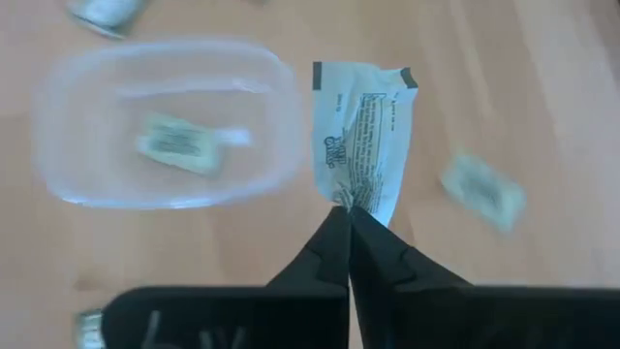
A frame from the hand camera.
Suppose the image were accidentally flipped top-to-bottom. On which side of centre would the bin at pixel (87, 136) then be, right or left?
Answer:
left
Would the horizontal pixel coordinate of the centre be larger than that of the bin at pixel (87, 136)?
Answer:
yes
